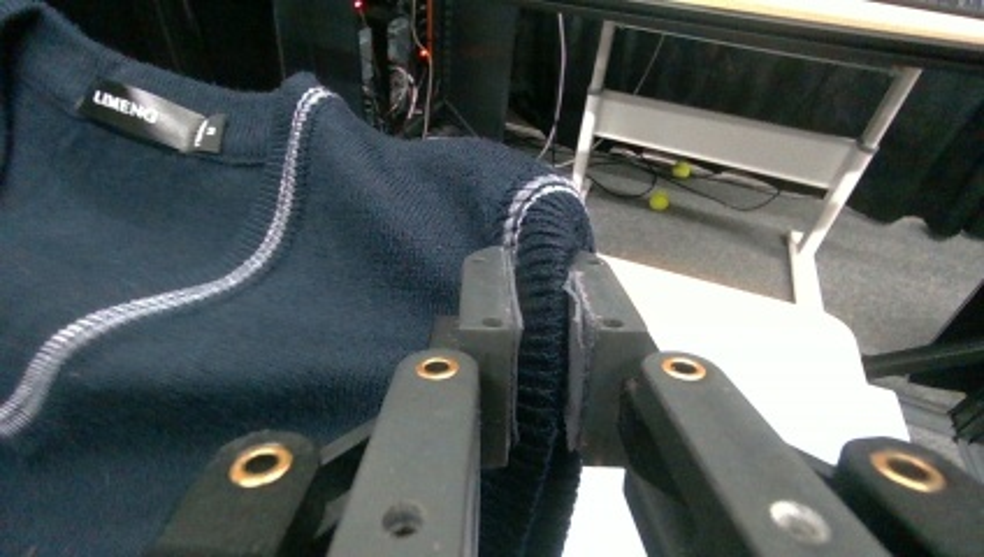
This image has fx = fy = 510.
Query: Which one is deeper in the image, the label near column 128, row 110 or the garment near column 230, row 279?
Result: The label is farther.
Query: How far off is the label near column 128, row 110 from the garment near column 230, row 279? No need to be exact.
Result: 9cm
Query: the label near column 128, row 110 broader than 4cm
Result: No
